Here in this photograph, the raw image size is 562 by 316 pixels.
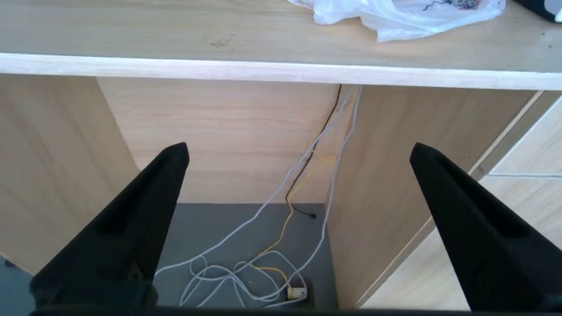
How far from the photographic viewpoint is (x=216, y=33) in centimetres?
27.8

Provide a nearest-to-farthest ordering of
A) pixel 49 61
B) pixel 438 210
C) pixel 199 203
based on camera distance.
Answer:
pixel 438 210, pixel 49 61, pixel 199 203

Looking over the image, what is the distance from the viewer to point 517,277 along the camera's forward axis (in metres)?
0.074

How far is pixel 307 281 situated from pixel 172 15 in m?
1.001

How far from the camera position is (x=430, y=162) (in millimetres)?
118

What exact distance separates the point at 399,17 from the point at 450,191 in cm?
21.9

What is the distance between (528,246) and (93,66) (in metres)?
0.284

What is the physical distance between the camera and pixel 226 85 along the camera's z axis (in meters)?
0.850

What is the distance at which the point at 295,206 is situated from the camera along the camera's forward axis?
126.8 cm

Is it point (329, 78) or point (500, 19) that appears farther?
point (500, 19)

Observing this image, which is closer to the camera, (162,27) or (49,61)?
(49,61)

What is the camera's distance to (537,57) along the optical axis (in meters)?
0.276

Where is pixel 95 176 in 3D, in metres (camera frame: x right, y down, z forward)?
(-0.529, 0.037, 0.821)

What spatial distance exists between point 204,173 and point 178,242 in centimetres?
30.2

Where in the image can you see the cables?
(320, 244)

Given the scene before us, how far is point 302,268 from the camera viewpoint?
104.5 centimetres

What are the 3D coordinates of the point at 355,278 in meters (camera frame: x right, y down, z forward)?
(0.218, 0.345, 0.879)

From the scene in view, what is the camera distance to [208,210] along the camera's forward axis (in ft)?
4.099
